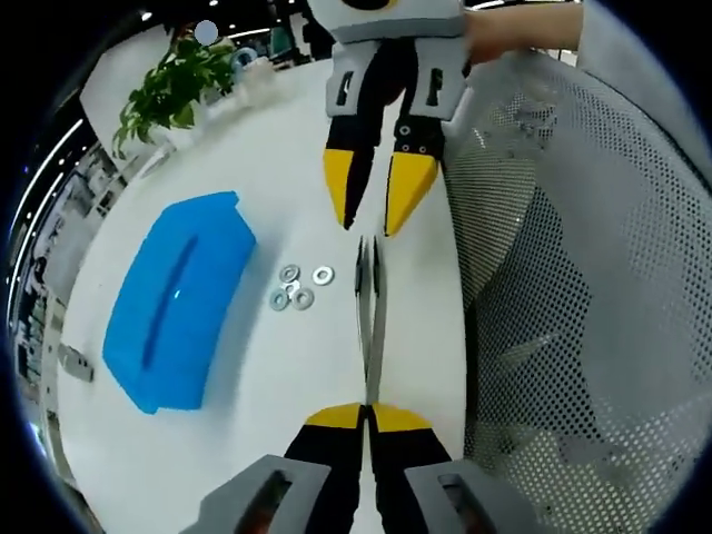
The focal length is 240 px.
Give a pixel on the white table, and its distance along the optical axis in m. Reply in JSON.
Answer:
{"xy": [279, 167], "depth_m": 0.246}

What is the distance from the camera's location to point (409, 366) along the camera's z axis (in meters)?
0.131

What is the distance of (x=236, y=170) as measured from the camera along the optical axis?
267 millimetres

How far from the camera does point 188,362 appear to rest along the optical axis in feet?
0.387

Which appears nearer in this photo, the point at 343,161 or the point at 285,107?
the point at 343,161

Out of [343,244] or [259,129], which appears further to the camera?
[259,129]

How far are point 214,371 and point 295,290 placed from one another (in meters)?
0.090

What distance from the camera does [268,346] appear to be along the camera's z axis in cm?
14.6

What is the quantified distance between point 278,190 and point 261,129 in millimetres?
247

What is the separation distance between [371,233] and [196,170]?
39.3 cm

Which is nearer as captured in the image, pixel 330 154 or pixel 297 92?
pixel 330 154

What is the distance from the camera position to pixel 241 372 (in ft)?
0.456

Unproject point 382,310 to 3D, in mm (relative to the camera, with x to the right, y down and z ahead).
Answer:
(8, 15, 149)

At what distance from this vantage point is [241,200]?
226mm

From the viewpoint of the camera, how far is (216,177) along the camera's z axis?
272 mm

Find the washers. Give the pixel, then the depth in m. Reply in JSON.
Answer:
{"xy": [297, 288], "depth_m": 0.163}

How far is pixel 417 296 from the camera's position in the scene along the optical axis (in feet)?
0.493

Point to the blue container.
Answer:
(178,302)

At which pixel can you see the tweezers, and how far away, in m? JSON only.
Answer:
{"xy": [369, 324], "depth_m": 0.146}

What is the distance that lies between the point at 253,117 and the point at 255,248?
0.461 meters

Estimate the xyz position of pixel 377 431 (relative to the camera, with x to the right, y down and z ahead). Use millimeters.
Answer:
(3, 56, 80)
